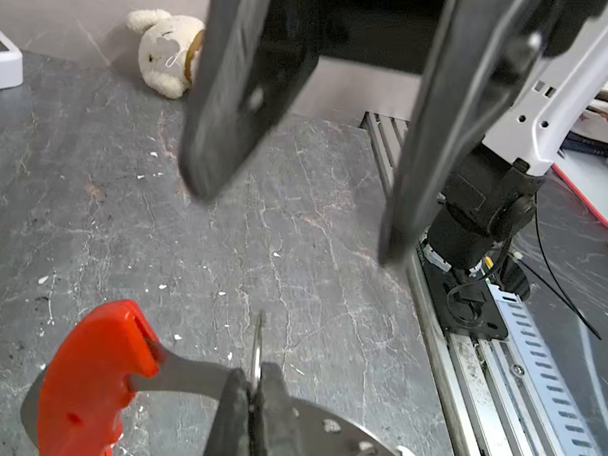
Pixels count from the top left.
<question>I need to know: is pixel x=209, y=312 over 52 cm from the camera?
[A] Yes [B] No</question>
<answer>[B] No</answer>
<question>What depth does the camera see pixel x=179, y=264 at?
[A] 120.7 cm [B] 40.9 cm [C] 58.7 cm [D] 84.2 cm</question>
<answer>[B] 40.9 cm</answer>
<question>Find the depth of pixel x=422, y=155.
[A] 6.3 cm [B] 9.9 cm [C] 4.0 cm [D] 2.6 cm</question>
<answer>[A] 6.3 cm</answer>
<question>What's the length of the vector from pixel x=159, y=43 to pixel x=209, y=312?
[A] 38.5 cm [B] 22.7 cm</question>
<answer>[A] 38.5 cm</answer>
